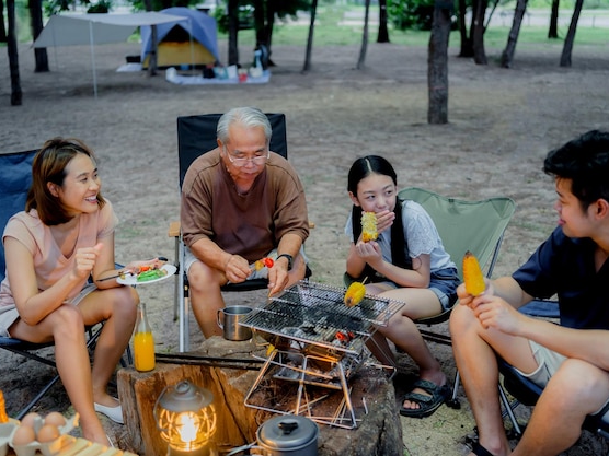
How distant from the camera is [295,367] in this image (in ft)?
8.34

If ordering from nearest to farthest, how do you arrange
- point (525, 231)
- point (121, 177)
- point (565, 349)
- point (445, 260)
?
point (565, 349), point (445, 260), point (525, 231), point (121, 177)

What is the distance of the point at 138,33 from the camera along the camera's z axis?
1444 inches

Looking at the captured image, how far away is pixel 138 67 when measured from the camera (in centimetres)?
2144

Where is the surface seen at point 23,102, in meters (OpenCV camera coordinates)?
(-5.94, -2.66, 14.85)

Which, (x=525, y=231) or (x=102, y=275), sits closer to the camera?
(x=102, y=275)

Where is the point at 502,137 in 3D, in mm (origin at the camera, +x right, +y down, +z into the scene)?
(2886, -1327, 10119)

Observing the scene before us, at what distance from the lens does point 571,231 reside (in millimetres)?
2463

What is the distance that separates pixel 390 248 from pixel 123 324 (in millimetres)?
1337

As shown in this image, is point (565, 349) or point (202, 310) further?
point (202, 310)

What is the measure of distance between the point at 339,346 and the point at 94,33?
53.6 feet

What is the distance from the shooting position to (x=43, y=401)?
3498 mm

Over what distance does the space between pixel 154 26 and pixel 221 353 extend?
1718 centimetres

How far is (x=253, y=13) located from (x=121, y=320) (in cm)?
2077

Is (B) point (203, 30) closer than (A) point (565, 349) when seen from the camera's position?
No

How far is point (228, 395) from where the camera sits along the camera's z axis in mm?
2778

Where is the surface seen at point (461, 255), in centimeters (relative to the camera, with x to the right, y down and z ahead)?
(88, 15, 390)

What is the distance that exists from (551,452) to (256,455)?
107cm

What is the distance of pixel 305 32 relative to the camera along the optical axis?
37100 mm

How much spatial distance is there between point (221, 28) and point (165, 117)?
18.3 meters

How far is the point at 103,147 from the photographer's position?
1004cm

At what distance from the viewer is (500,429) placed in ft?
8.98

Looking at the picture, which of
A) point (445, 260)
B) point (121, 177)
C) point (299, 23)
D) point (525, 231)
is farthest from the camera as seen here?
point (299, 23)
